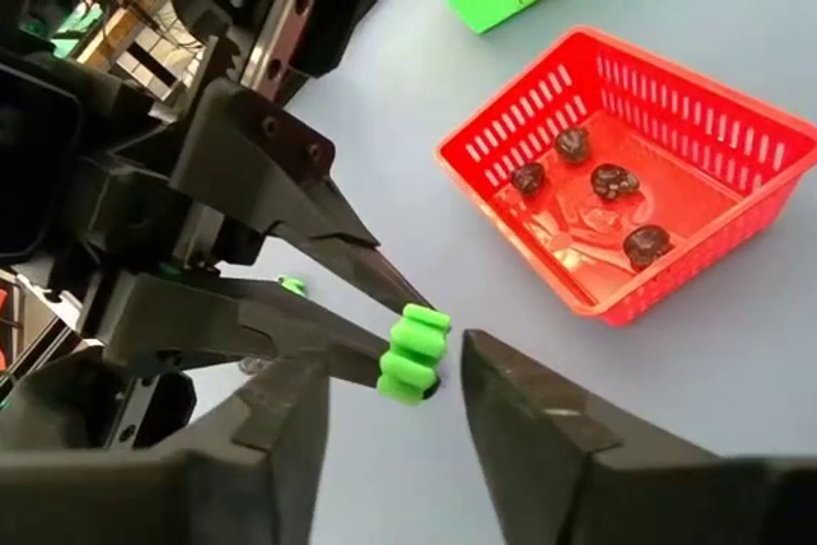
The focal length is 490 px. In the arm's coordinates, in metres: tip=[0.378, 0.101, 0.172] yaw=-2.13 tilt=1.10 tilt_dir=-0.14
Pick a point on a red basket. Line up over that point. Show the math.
Red basket: pixel (719, 152)
Spot straight below the gripper: (396, 356)
Offset right in the image ≈ 0.094 m
Offset up in the image ≈ 0.139 m
Image right, in the arm's axes = (cos(yaw), sin(yaw)) = (cos(-2.13), sin(-2.13)) = (-0.531, -0.848)
Image up, in the arm's axes = (-sin(yaw), cos(yaw)) = (0.848, -0.531)
Move = offset right · image right + offset up · image up = 0.094 · (-0.531, -0.848) + 0.139 · (0.848, -0.531) = (0.068, -0.154) m
Target = tip + move = (0.378, 0.101) + (0.068, -0.154) = (0.446, -0.053) m
Length of the move = √(0.068² + (-0.154)²) = 0.168 m
Lined up before moving (within 0.02 m)? 0.168 ≥ 0.02, so no
